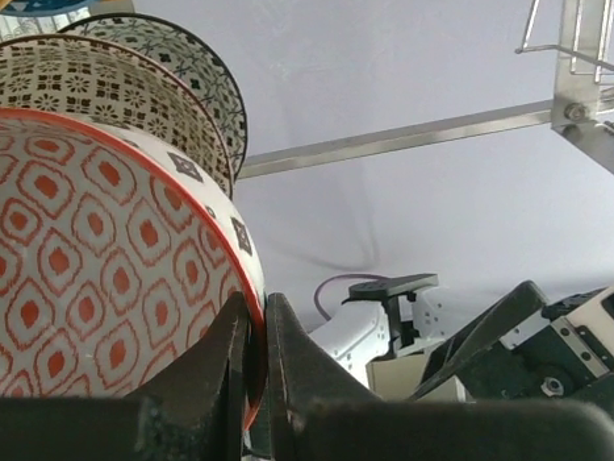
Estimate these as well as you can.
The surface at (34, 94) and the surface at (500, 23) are 57 cm apart.
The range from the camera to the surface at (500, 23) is 61 cm.
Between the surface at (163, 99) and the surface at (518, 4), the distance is 54 cm.
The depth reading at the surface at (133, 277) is 16 cm.
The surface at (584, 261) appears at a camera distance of 82 cm.
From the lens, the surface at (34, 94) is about 18 cm away.
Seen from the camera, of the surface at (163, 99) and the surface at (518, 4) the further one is the surface at (518, 4).
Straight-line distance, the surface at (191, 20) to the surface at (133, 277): 50 cm.
